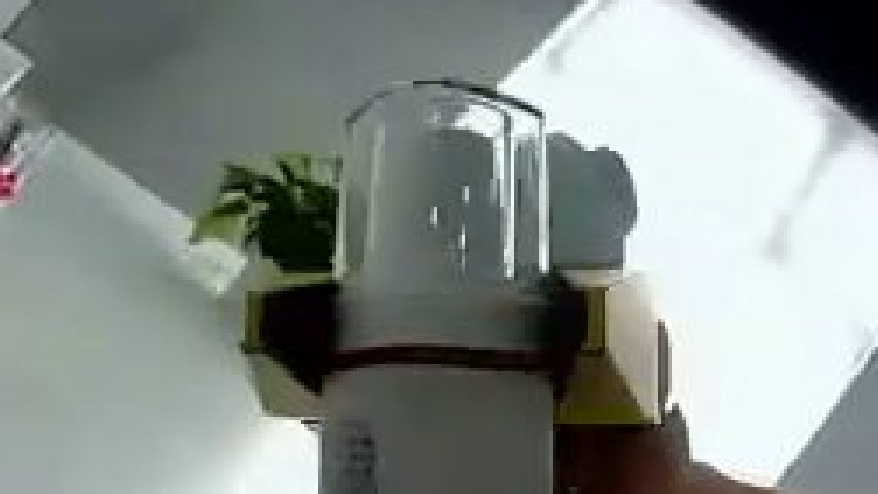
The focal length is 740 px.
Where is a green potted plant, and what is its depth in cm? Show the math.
Location: (271, 208)
Opposite edges: (265, 166), (265, 261)
Apparent span = 261 - 166 = 95 px
True span ≈ 16.5 cm
Depth = focal length * true span / apparent span = 740 * 16.5 / 95 = 128.5 cm
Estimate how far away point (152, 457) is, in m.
0.55
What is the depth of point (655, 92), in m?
2.75
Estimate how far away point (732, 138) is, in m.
2.64
